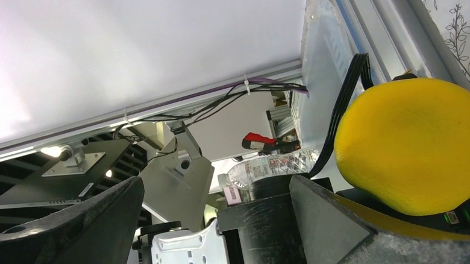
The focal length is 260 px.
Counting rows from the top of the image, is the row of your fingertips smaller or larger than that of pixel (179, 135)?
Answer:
larger
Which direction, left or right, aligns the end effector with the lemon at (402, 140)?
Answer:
right
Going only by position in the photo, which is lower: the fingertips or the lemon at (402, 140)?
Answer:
the fingertips
